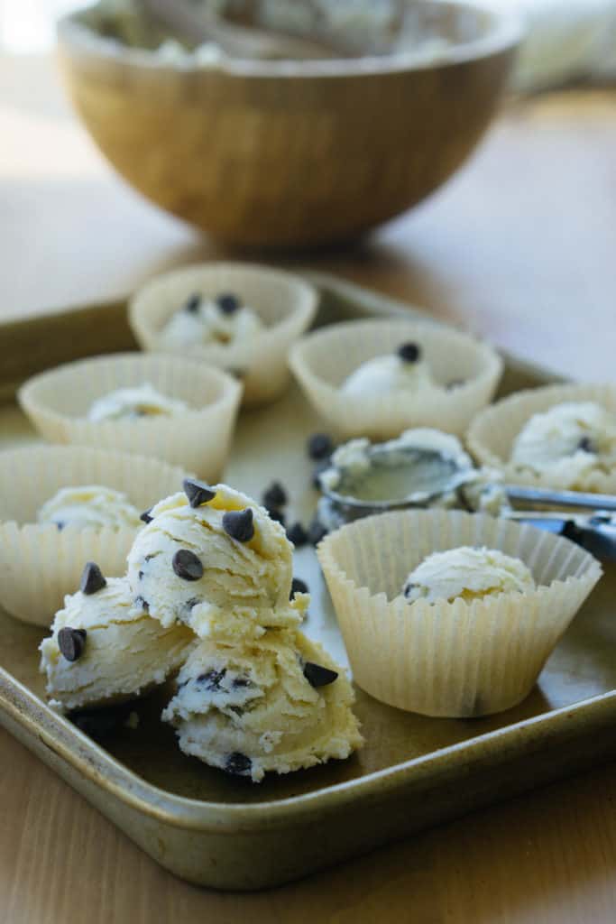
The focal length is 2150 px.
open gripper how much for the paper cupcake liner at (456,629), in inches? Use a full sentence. The physical width of the paper cupcake liner at (456,629) comes out to 2.3in.
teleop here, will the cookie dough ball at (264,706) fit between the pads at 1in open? no
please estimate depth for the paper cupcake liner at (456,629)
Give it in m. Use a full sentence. The z-distance from the camera to the paper cupcake liner at (456,629) is 0.537m.
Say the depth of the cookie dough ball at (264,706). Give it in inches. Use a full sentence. Along the camera's viewing axis, the cookie dough ball at (264,706) is 20.0in out.
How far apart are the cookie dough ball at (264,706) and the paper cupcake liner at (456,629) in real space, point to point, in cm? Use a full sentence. The distance of the cookie dough ball at (264,706) from the paper cupcake liner at (456,629) is about 5.9cm.
